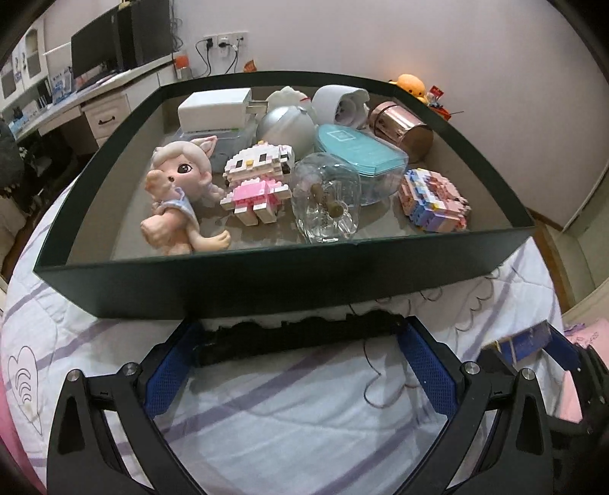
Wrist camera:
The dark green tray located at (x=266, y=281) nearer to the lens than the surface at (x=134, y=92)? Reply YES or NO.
YES
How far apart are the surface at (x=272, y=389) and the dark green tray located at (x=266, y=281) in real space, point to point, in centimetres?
5.2 centimetres
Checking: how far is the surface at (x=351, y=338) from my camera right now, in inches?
4.1 inches
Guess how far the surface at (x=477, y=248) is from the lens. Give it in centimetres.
8.8 centimetres
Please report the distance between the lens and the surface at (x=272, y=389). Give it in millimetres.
91 millimetres
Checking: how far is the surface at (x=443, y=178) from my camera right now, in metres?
0.153 metres
